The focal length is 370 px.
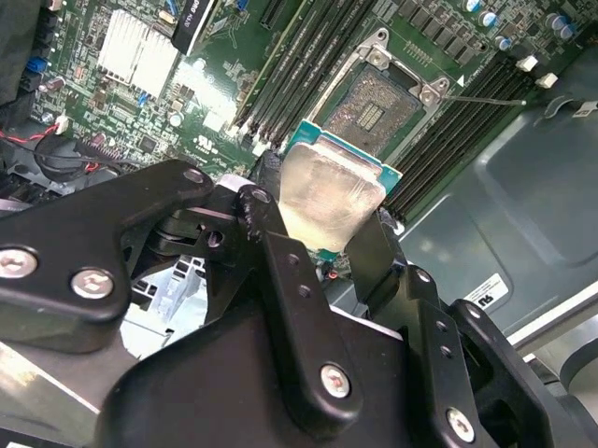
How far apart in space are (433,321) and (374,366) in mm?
24

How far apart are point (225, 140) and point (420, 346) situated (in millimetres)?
238

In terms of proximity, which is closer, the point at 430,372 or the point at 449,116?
the point at 430,372

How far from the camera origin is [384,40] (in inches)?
9.60

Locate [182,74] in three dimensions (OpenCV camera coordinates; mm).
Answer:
(-81, -104, 260)

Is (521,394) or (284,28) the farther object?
(284,28)

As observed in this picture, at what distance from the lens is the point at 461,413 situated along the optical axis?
0.070 metres

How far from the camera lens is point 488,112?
0.269m

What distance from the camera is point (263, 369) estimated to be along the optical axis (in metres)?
0.066

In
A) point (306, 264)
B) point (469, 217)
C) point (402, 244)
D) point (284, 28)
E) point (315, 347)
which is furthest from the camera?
point (402, 244)

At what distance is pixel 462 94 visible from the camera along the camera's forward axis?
0.263 metres

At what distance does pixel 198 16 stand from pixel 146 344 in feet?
0.822

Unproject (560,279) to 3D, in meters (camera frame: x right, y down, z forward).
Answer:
(0.134, 0.029, 0.187)

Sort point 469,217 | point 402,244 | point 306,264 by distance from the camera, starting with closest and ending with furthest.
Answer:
point 306,264
point 469,217
point 402,244

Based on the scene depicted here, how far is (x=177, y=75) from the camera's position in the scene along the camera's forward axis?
0.260m

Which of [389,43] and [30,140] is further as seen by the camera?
[30,140]

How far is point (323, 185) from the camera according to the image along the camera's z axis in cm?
14.2

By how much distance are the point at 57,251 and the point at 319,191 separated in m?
0.097

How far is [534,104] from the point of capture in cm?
26.3

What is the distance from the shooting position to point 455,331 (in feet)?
0.313

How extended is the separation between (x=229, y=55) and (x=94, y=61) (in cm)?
9.5

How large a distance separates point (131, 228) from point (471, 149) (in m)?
0.275

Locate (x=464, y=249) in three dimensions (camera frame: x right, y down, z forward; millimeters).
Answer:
(118, 19, 259)
